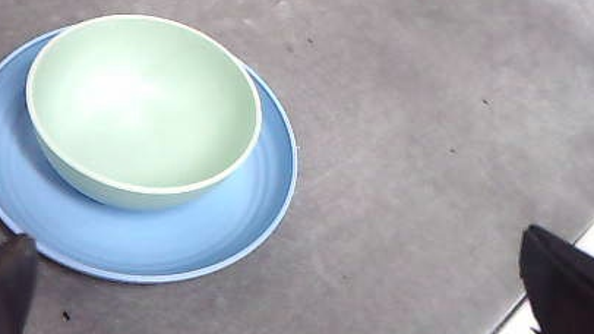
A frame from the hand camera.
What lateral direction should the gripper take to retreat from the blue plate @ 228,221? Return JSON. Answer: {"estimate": "right"}
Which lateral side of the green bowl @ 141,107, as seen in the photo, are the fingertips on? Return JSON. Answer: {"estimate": "right"}
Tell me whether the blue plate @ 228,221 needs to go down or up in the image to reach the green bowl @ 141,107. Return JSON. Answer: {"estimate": "up"}
